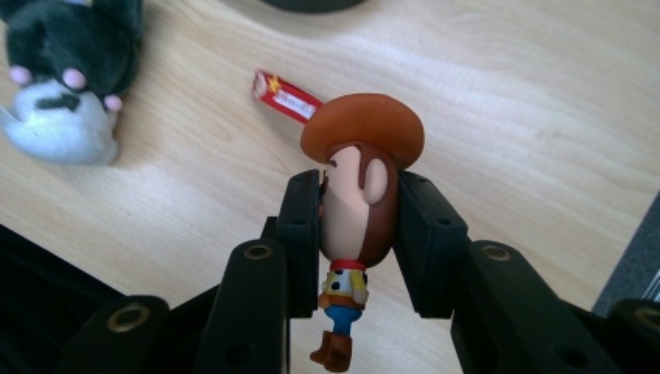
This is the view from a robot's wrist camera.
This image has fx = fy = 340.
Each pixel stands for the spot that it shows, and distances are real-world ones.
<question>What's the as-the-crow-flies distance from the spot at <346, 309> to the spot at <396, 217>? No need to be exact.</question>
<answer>About 0.03 metres apart.</answer>
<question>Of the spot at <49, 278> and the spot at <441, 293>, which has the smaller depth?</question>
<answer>The closer one is the spot at <441, 293>.</answer>
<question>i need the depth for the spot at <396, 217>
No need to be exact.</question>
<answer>Depth: 0.10 metres.</answer>
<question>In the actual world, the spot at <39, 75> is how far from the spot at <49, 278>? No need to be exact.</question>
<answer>I'd say 0.15 metres.</answer>
